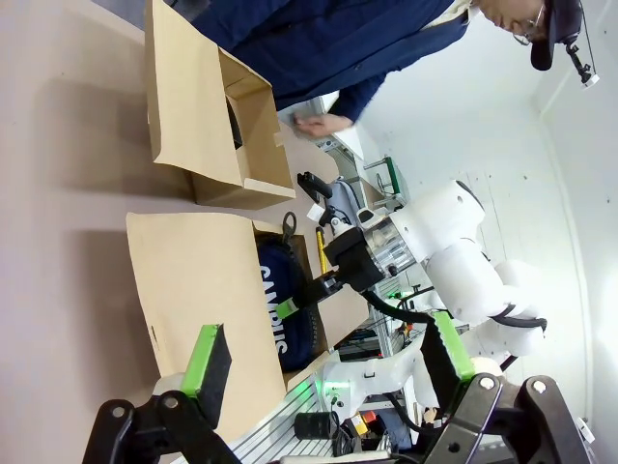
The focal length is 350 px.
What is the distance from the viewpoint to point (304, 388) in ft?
3.10

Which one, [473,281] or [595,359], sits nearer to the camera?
[473,281]

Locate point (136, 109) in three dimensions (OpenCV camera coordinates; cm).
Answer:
(-23.4, -17.3, 41.6)

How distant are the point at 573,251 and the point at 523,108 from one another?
1592mm

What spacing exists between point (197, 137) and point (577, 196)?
144.50 inches

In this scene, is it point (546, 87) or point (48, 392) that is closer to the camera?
point (48, 392)

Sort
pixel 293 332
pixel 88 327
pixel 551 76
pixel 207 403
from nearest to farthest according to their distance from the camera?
pixel 207 403
pixel 88 327
pixel 293 332
pixel 551 76

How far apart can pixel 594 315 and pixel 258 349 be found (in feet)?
12.39

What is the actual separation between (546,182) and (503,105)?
0.92 m

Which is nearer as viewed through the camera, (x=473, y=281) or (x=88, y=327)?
(x=88, y=327)

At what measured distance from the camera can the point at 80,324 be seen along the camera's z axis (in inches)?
11.28

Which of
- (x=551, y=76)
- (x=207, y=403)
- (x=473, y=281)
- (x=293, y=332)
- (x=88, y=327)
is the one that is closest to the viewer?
(x=207, y=403)

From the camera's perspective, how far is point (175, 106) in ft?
1.11

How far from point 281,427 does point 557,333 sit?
3.42m

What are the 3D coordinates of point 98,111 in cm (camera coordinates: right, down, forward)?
(-25.5, -15.2, 35.4)

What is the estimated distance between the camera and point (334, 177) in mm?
1215

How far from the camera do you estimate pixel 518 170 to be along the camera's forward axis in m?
3.11

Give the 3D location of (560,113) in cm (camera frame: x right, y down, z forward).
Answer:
(250.5, -122.8, 269.2)

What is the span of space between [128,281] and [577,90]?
3.59 metres

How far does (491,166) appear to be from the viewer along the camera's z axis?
3210 mm

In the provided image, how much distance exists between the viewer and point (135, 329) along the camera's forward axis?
351 mm

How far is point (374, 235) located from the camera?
0.51 metres

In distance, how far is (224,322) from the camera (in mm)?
372
